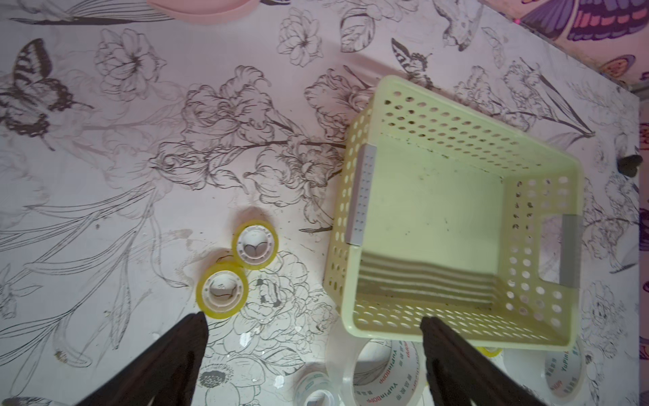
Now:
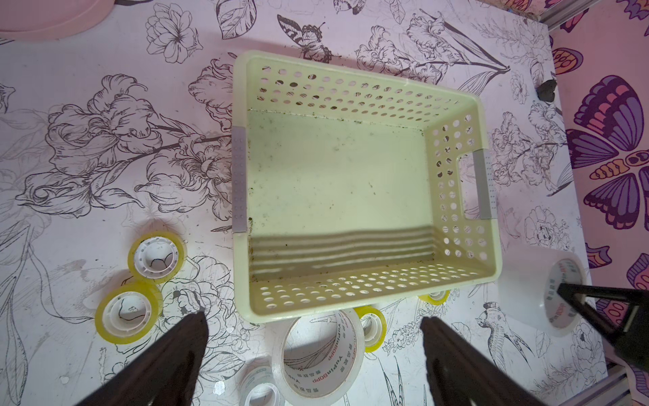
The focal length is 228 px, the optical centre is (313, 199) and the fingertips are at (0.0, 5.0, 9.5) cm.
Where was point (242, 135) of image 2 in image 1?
[374, 154]
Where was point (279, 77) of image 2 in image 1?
[402, 103]
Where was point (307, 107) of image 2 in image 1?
[406, 133]
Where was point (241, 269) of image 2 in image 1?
[353, 280]
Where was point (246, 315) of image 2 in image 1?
[349, 325]
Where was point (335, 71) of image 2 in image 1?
[458, 110]
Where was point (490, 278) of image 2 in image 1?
[561, 348]
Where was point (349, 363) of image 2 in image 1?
[408, 394]
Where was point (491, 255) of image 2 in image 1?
[567, 324]
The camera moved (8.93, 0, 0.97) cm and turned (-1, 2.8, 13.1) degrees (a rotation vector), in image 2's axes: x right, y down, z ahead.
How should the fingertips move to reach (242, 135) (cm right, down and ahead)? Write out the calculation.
In image 1: (374, 154)
Lens distortion: small
Without the rotation = (374, 154) rotated by (1, -2.8, -13.1) degrees = (350, 139)
Parallax in x = 350 - 242 = 108 px
Pixels from centre = 350 - 313 = 37 px
Depth = (focal length * move right - pixels from centre * move ahead) / parallax = (228 * 8.93 - 37 * 0.97) / 108 = (2036.04 - 35.89) / 108 = 2000.15 / 108 = 18.5 cm
Right of the camera: about -5.7 cm
Down from the camera: about -4.8 cm
Offset = (right, down, depth) - fingertips = (-5.7, -4.8, 18.5) - (0.0, 5.0, 9.5) = (-5.7, -9.8, 9.0) cm
Between the fingers? no
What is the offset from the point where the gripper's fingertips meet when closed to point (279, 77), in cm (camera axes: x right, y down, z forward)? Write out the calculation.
In image 1: (402, 103)
Lens distortion: small
Without the rotation = (402, 103) rotated by (1, -2.8, -13.1) degrees = (366, 83)
Parallax in x = 366 - 279 = 87 px
Pixels from centre = 366 - 313 = 53 px
Depth = (focal length * move right - pixels from centre * move ahead) / parallax = (228 * 8.93 - 53 * 0.97) / 87 = (2036.04 - 51.41) / 87 = 1984.63 / 87 = 22.8 cm
Right of the camera: about -3.4 cm
Down from the camera: about -11.4 cm
Offset = (right, down, depth) - fingertips = (-3.4, -11.4, 22.8) - (0.0, 5.0, 9.5) = (-3.4, -16.4, 13.3) cm
Between the fingers? no
